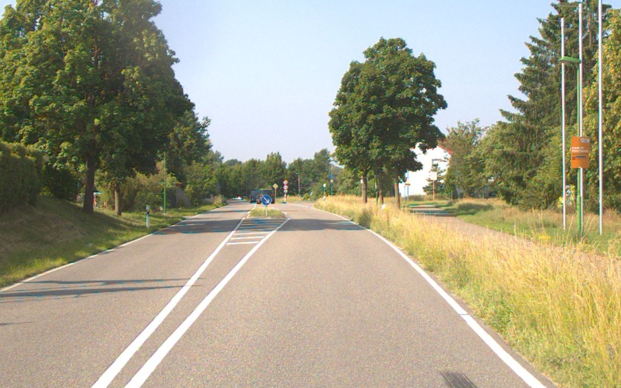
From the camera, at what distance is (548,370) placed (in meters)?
7.91

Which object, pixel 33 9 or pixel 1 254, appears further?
pixel 33 9

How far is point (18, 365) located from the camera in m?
7.80

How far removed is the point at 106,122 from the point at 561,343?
91.6 feet

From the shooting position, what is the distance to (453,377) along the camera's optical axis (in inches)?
295

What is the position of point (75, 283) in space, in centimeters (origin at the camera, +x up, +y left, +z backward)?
(-150, 414, -1557)

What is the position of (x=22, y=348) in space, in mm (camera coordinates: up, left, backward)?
(-1466, 2869, -8785)

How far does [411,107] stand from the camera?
5072 cm

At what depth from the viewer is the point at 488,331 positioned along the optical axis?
10.1 metres

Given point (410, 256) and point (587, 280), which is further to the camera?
point (410, 256)

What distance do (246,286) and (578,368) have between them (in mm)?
7648

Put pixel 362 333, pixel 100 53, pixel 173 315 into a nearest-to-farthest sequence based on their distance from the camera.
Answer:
pixel 362 333, pixel 173 315, pixel 100 53

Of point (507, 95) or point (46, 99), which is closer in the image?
point (46, 99)

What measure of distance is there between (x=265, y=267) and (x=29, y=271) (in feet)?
15.1

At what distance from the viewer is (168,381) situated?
7042mm

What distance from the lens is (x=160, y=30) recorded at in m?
39.8

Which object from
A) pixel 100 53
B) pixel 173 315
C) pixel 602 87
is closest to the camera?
pixel 173 315

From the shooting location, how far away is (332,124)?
53605 mm

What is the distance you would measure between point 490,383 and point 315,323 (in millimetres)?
3411

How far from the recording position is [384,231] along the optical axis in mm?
33261

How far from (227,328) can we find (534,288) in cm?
336

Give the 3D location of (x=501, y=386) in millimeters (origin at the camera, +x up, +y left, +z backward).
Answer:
(-1482, -1541, -7137)

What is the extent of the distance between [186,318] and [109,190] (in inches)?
1627
